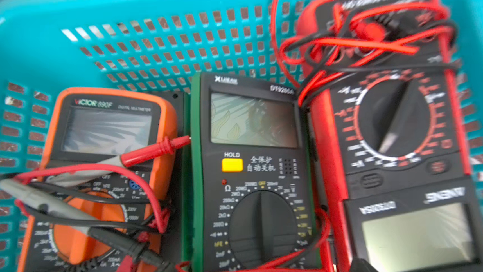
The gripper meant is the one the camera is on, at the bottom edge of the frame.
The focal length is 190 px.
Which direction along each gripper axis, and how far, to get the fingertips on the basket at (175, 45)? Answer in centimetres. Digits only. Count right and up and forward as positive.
-7.6, +9.7, +12.5
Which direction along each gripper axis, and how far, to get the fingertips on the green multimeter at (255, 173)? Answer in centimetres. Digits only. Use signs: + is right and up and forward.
-0.6, +2.7, +4.2
